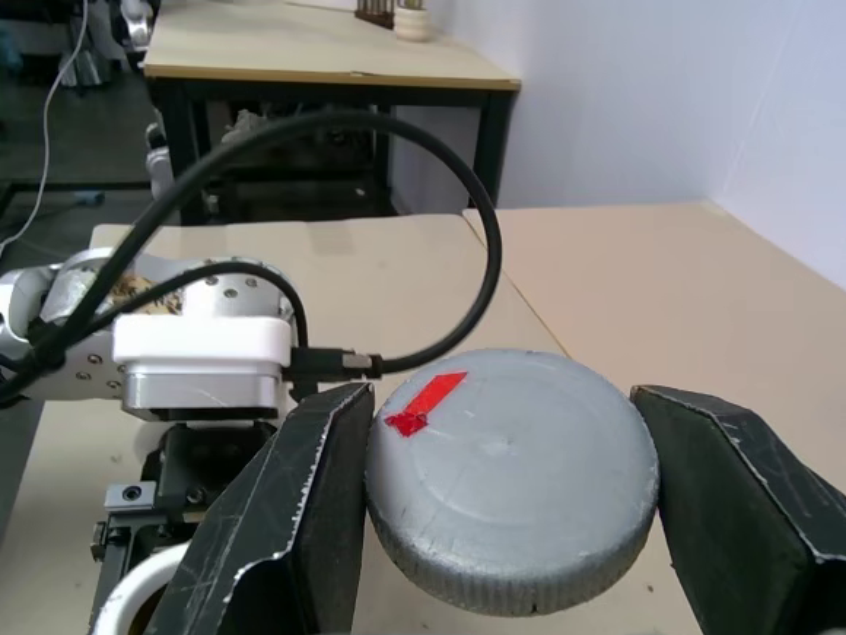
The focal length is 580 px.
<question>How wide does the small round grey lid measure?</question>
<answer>4.3 cm</answer>
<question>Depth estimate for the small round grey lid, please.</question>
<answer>8.4 cm</answer>
